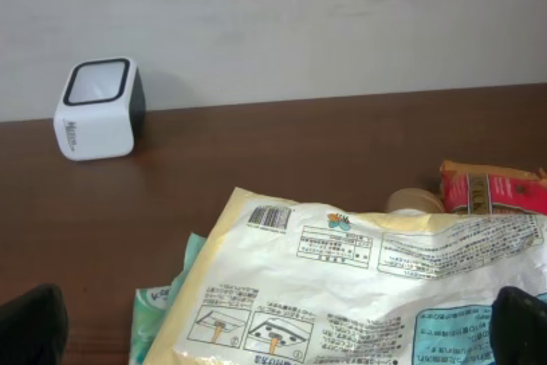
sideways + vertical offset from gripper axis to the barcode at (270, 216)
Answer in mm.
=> left 5 mm / down 79 mm
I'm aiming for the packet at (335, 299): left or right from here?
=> right
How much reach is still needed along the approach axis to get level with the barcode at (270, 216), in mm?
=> 155 mm
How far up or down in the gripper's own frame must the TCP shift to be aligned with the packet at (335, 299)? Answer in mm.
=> down 88 mm
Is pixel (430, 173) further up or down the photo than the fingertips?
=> up
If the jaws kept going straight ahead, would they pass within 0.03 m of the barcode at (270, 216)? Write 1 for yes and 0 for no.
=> 0
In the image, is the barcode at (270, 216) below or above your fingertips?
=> above
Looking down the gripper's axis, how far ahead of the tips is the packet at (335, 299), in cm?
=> 9.5 cm
